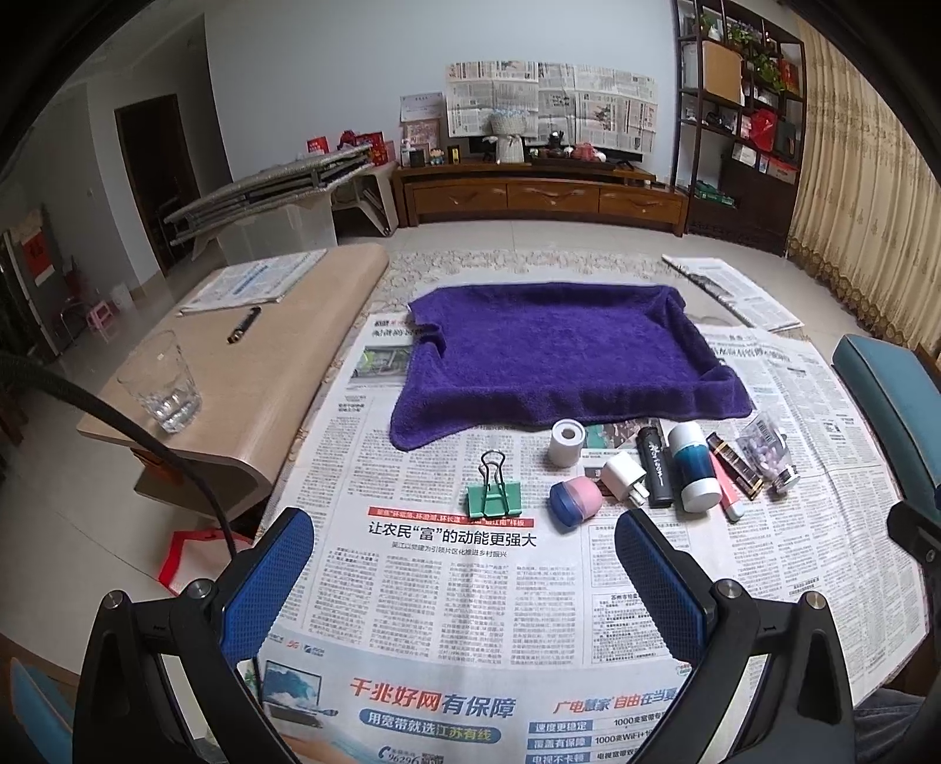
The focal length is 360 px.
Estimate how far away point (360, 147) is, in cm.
135.6
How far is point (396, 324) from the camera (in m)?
0.480
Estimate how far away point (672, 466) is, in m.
0.281
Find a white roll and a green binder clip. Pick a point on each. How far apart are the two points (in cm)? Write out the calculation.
White roll: pixel (566, 441), depth ≈ 28.6 cm
Green binder clip: pixel (491, 499), depth ≈ 27.3 cm
Difference in the image plane ≈ 7.6 cm
Depth difference = 28.6 - 27.3 = 1.3 cm
Straight-line distance = sqrt(difference in the image plane^2 + depth difference^2) = sqrt(7.6^2 + 1.3^2) = 7.7 cm
